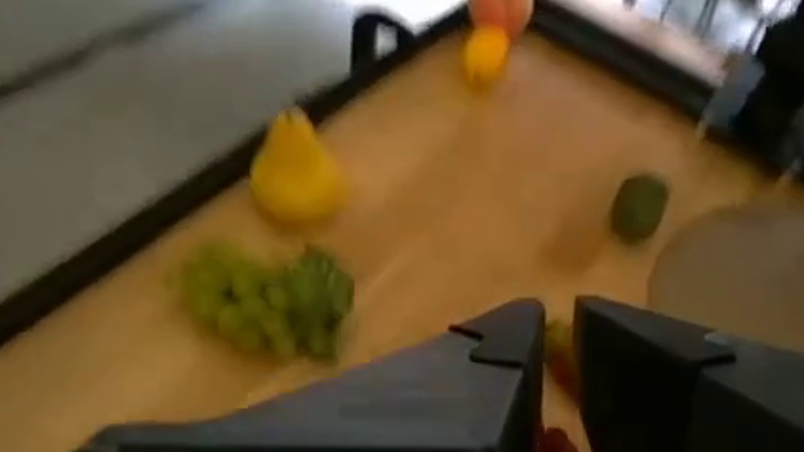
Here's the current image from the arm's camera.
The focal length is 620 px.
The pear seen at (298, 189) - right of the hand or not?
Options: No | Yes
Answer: No
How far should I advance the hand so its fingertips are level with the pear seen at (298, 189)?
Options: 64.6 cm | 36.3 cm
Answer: 36.3 cm
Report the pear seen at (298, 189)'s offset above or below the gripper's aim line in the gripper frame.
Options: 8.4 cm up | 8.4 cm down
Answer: 8.4 cm down
